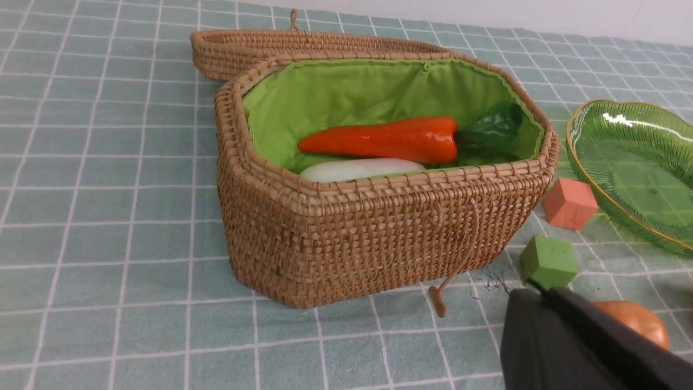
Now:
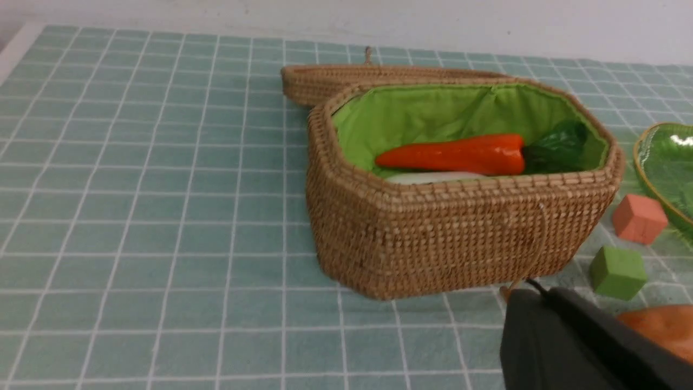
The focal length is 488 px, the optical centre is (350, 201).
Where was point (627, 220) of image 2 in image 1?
[559, 206]
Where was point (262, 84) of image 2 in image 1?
[172, 51]
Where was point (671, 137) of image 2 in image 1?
[602, 115]
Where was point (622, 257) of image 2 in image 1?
[553, 248]
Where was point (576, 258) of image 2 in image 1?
[506, 248]
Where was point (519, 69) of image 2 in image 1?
[455, 39]
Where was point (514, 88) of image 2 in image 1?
[448, 64]
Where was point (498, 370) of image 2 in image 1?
[426, 381]
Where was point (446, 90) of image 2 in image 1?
[376, 66]
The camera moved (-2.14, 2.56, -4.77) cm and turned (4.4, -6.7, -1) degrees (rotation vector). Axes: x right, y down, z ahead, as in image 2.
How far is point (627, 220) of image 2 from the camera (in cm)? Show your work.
Same point in image 1: (559, 206)
Lens distortion: small
Corrected for the turn = (559, 206) rotated by (-4.4, 6.7, 1) degrees = (631, 249)
Disparity in y = 249 - 220 = 29 px
Pixels from centre = 249 - 201 = 48 px
Depth = (focal length * move down - pixels from centre * move ahead) / disparity = (488 * 2.56 - 48 * (-4.77)) / 29 = (1249.28 - (-228.96)) / 29 = 1478.24 / 29 = 51.0 cm
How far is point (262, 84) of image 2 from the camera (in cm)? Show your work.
Same point in image 1: (172, 51)
Lens distortion: small
Corrected for the turn = (172, 51) rotated by (-4.4, 6.7, 1) degrees = (239, 93)
Disparity in x = 239 - 262 = -23 px
Pixels from centre = 239 - 350 = -111 px
Depth = (focal length * move right - pixels from centre * move ahead) / disparity = (488 * (-2.14) - (-111) * (-4.77)) / (-23) = (-1044.32 - 529.47) / (-23) = -1573.79 / (-23) = 68.4 cm
